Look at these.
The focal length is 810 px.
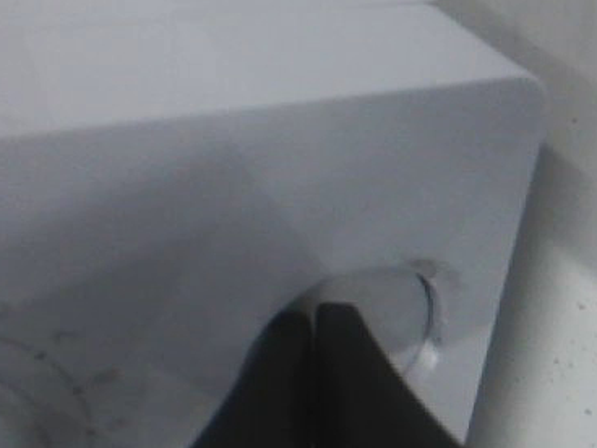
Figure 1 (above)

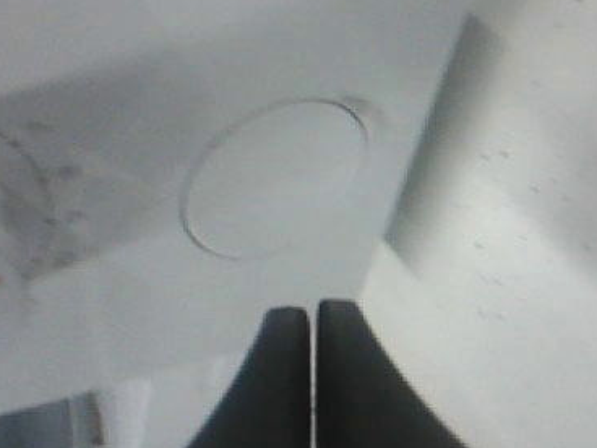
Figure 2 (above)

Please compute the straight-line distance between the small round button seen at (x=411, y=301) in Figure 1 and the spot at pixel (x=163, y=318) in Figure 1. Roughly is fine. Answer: Roughly 4 cm.
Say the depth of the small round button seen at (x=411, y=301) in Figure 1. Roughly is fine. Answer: Roughly 12 cm.
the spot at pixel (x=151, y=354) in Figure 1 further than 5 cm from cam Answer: Yes.
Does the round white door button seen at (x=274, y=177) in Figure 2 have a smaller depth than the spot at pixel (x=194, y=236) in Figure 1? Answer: No.
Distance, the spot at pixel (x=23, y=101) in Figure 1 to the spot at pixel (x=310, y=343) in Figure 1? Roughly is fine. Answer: Roughly 5 cm.
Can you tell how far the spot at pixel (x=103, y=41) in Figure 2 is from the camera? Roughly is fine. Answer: Roughly 11 cm.
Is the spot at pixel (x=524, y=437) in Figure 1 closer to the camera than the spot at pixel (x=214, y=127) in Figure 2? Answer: No.
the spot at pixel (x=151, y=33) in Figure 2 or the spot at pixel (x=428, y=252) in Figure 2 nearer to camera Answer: The spot at pixel (x=151, y=33) in Figure 2.
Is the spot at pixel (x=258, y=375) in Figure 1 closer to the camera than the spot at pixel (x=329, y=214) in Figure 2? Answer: Yes.
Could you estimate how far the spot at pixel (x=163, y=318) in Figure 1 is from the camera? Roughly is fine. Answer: Roughly 11 cm.
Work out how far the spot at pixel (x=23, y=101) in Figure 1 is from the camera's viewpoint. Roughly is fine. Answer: Roughly 9 cm.
